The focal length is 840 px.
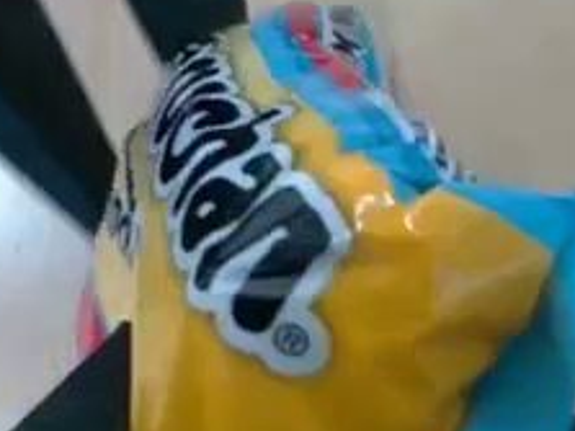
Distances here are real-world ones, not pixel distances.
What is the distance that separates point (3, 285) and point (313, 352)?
0.19 meters

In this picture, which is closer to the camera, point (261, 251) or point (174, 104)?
point (261, 251)

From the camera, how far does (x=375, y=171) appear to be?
0.08 metres

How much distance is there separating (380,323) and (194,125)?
3.6 cm

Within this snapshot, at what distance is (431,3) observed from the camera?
21.7cm

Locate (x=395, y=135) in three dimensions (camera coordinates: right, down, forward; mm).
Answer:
(10, -8, 87)

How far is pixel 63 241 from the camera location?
0.23 metres

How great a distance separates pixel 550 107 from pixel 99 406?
0.453 feet

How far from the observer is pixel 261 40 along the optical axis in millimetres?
110

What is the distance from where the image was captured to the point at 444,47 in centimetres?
20.8

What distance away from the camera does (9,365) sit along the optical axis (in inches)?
8.59

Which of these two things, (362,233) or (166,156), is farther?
(166,156)

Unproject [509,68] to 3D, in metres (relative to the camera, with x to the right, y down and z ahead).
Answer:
(0.049, -0.033, 0.197)

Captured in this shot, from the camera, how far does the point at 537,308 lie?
74 millimetres

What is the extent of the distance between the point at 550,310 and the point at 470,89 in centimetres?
13.3

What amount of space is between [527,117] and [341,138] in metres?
0.11

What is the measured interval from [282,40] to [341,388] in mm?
54

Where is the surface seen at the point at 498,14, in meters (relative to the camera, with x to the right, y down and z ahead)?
(0.049, -0.047, 0.206)

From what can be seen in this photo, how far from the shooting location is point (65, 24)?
293mm

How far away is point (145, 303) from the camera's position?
0.262 feet
